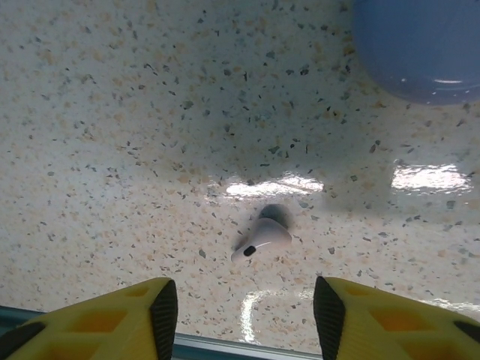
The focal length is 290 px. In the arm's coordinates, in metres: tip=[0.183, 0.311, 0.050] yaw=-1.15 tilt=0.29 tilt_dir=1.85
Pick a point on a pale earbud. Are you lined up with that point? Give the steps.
Pale earbud: pixel (262, 240)
Where the gripper would land: (265, 241)
Offset right in the picture ~ -0.001 m
Offset up in the picture ~ 0.000 m
Picture right, in the arm's axes = (cos(yaw), sin(yaw)) = (cos(-1.15), sin(-1.15)) = (0.408, -0.913)
Picture up, in the arm's axes = (-sin(yaw), cos(yaw)) = (0.913, 0.408)
Move = offset right * picture right + offset up * picture up = -0.001 * (0.408, -0.913) + 0.000 * (0.913, 0.408) = (0.000, 0.001) m
Goal = tip + move = (0.183, 0.311) + (0.000, 0.001) = (0.183, 0.312) m
Length of the move = sqrt(0.000**2 + 0.001**2) = 0.001 m
Lined up (within 0.02 m)? 0.001 < 0.02, so yes
